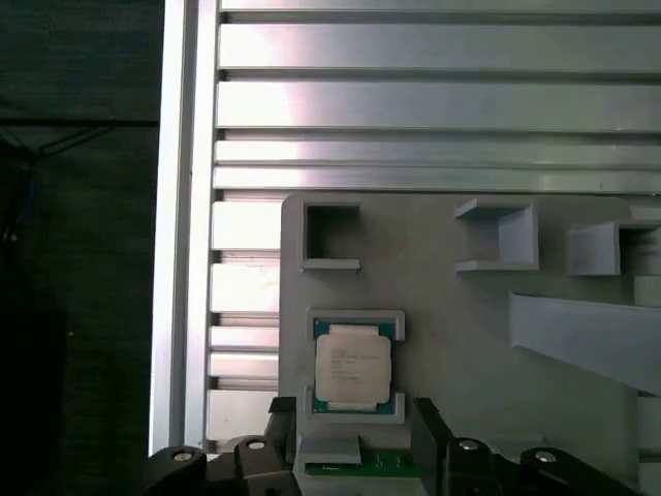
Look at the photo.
Of pixel <202, 156> and pixel <133, 311>, the lower depth value goes to pixel <202, 156>.
Of pixel <85, 23> and the cpu near <353, 370>, the lower depth value goes to the cpu near <353, 370>.
Of pixel <602, 272> and pixel <445, 134>, the lower depth value goes to pixel <602, 272>.
From where the picture was taken, pixel <578, 241> is about 240 millimeters away.
Relative to the camera, pixel <596, 87> sits at a depth of 262 millimeters.
